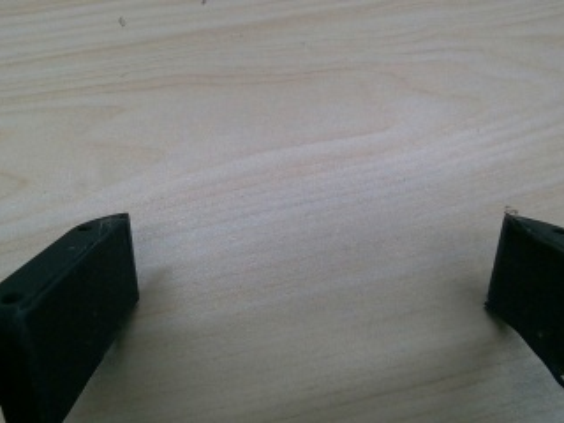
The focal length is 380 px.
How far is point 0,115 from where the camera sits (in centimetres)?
12.6

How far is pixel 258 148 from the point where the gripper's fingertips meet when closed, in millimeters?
32

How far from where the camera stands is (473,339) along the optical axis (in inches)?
3.72

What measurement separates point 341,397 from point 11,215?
0.10 m

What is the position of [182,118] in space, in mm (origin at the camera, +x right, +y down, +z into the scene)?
(-33, -30, 125)

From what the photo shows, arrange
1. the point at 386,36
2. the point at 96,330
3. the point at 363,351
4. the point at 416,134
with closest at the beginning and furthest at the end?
the point at 96,330 → the point at 363,351 → the point at 416,134 → the point at 386,36

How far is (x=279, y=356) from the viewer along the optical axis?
0.304 ft

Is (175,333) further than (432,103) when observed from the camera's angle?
No

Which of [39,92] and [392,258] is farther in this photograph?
[39,92]

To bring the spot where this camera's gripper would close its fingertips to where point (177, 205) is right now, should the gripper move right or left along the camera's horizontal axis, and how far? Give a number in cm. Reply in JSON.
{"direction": "left", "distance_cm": 3.9}

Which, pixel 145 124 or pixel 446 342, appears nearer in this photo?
pixel 446 342

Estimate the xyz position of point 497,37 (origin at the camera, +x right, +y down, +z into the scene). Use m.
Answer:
(0.081, -0.065, 0.143)

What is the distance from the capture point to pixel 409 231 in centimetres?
10.7

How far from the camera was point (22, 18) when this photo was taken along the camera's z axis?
0.15 meters

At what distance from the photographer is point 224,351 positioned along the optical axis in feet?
0.31

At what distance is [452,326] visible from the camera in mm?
96

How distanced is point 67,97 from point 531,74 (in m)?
0.16

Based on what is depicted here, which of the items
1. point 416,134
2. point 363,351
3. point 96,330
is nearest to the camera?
point 96,330

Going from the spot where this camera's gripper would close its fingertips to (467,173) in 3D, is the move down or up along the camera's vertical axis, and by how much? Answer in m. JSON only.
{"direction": "up", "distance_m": 0.019}

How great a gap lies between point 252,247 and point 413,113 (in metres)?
0.07

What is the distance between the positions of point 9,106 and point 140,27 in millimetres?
55

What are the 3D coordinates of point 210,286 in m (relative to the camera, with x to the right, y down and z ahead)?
(-0.019, 0.020, 0.100)

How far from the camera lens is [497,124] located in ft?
0.41

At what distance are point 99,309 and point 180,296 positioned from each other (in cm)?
2.8

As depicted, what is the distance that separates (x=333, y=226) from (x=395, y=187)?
0.075ft

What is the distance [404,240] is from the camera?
10.6cm

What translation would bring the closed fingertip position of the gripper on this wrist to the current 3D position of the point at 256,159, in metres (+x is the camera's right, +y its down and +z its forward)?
(-0.016, -0.024, 0.005)
